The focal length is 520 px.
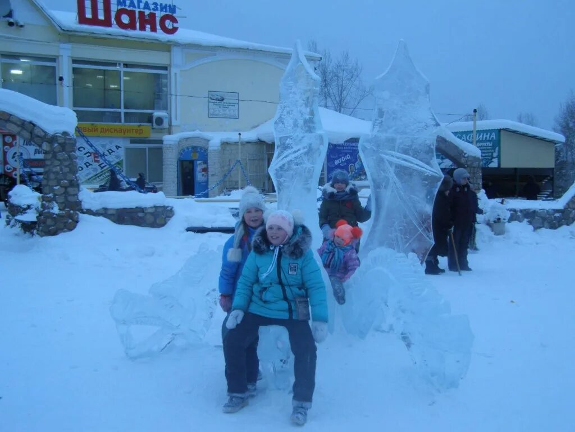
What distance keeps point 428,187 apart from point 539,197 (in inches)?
721

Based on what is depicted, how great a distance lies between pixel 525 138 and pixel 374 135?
19.4 meters

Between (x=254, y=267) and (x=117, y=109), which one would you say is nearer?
(x=254, y=267)

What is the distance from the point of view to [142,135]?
2258cm

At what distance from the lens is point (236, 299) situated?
11.4 ft

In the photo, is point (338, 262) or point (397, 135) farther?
point (397, 135)

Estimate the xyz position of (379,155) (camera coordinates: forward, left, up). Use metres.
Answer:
(6.50, -1.15, 0.76)

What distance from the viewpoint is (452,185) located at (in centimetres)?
814

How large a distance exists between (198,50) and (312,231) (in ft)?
66.6

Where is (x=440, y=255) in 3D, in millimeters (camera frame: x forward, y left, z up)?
(8219, -2431, -629)

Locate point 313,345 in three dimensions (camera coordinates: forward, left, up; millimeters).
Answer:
(3420, -169, -856)

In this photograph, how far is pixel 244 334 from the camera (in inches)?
137

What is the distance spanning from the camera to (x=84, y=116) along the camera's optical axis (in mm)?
22656

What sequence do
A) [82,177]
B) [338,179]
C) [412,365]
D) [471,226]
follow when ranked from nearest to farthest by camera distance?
[412,365], [338,179], [471,226], [82,177]

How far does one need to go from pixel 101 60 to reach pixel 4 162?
6.09m

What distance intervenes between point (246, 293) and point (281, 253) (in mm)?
366

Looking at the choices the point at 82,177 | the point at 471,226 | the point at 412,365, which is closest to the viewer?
the point at 412,365

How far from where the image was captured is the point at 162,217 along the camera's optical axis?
10.5 m

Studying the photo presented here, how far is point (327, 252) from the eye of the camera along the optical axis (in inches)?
190

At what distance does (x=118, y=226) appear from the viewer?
9.99 meters

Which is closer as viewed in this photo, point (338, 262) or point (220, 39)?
point (338, 262)

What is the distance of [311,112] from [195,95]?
19014 mm

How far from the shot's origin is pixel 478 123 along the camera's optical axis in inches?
903
